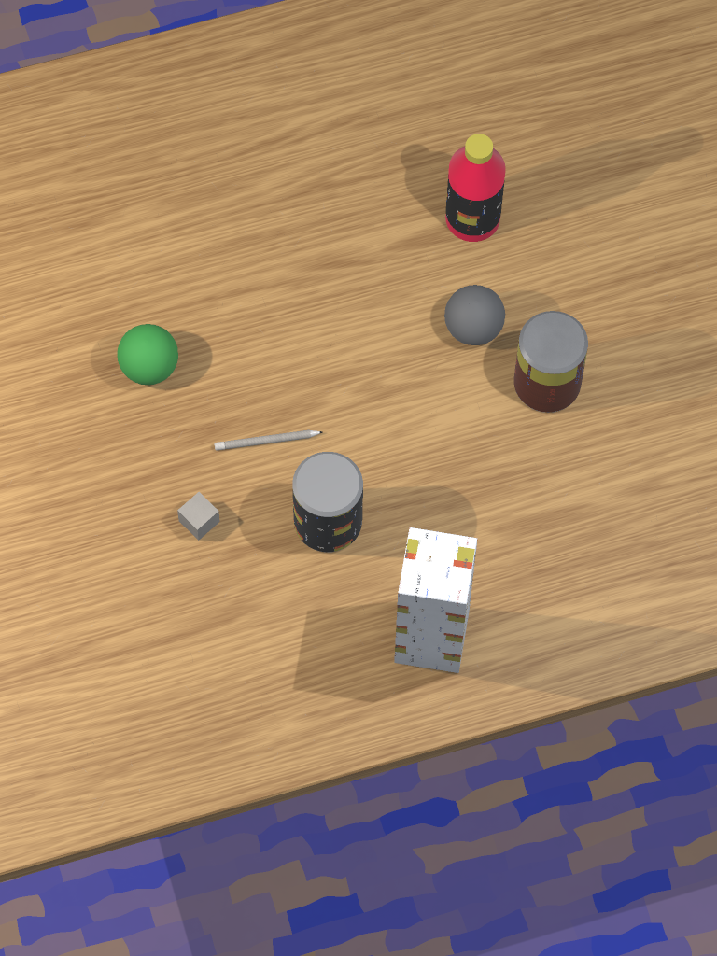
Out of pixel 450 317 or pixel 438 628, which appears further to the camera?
pixel 450 317

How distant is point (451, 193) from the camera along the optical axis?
339.8 centimetres

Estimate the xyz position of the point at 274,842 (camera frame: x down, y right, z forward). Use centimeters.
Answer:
(46.4, -10.6, 394.1)

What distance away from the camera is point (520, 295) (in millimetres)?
3444

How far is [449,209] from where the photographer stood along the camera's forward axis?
3.435 metres

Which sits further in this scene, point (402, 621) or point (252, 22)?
point (252, 22)

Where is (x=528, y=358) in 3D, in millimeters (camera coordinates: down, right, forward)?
(-127, 181, 3295)

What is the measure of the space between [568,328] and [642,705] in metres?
0.853

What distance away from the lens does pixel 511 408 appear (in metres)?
3.391

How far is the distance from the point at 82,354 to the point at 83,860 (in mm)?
810

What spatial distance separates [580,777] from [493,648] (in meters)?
0.736

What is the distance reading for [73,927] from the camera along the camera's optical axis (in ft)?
12.783

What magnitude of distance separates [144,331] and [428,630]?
475mm

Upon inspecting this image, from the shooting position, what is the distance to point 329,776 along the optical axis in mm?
3228

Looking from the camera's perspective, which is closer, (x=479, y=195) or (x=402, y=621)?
(x=402, y=621)

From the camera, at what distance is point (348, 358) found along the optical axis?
3.413m

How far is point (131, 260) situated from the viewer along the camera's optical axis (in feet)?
11.344

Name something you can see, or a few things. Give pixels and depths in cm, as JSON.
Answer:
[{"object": "ball", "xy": [147, 354], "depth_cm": 334.3}, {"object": "pen", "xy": [265, 440], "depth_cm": 336.6}]
